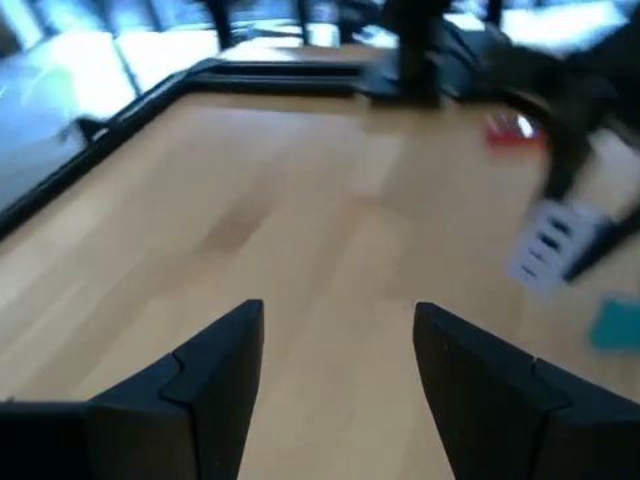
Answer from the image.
the spot at (170, 364) camera distance: 7cm
farther item, the spot at (226, 240) vs the spot at (258, 136): the spot at (258, 136)
Euclidean distance the spot at (226, 240) to the spot at (170, 364): 35cm
lens-to-spot at (51, 187) distance: 51cm
range to the spot at (339, 436): 26cm
lens-to-spot at (111, 292) distance: 38cm
the spot at (215, 303) z distance from camera: 35cm
3D dist the spot at (51, 187) to the spot at (111, 292): 23cm
